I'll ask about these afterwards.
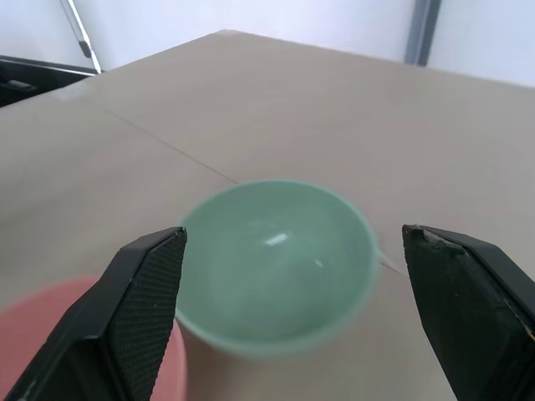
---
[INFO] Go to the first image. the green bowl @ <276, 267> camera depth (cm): 25.7
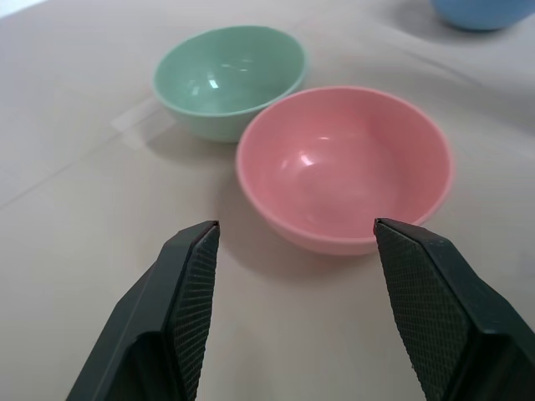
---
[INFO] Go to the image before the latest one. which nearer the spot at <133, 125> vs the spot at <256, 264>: spot at <256, 264>
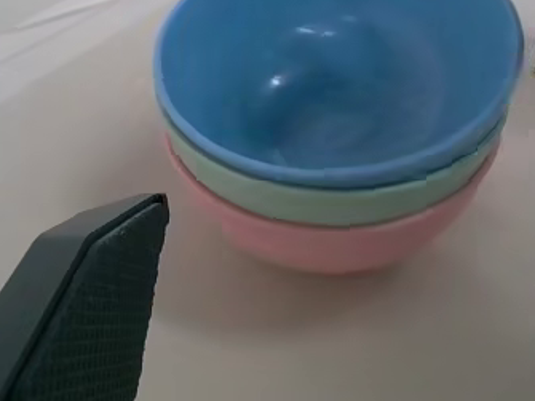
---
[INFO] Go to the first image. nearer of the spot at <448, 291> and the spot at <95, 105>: spot at <448, 291>
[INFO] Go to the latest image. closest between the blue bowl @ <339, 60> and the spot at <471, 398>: spot at <471, 398>
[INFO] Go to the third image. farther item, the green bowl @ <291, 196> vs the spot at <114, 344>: green bowl @ <291, 196>
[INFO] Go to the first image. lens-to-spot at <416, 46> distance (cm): 71.8
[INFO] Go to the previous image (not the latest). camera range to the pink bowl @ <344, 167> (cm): 26.9
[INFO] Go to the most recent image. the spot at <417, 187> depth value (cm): 18.9
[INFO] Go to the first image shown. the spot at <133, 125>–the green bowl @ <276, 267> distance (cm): 33.4
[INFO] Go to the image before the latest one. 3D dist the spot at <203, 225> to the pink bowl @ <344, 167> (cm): 19.4
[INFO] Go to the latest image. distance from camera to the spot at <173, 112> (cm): 20.8
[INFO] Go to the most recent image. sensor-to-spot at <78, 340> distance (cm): 7.1
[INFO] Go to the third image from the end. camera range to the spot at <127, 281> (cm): 6.6
